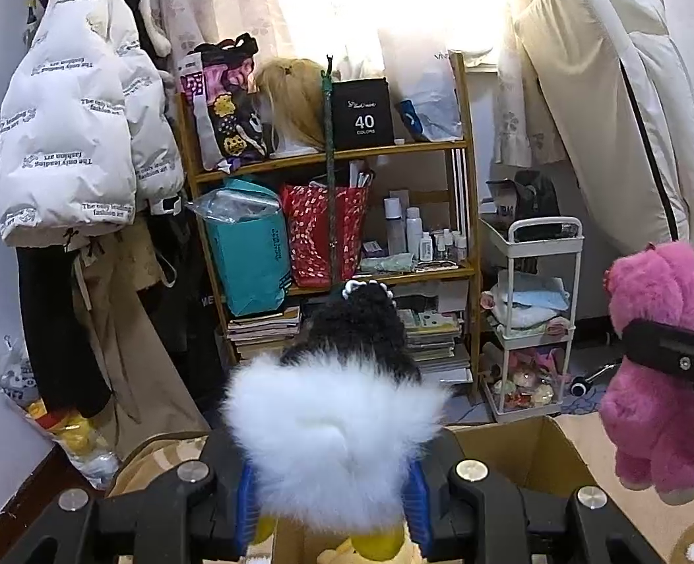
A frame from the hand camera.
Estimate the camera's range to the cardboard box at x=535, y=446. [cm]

33.8

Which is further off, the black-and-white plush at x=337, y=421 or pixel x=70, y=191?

pixel x=70, y=191

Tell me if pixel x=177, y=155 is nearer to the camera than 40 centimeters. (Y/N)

N

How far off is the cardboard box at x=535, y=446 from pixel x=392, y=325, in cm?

32.3

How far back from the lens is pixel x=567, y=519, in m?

0.063

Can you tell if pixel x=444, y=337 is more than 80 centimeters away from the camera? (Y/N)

Y

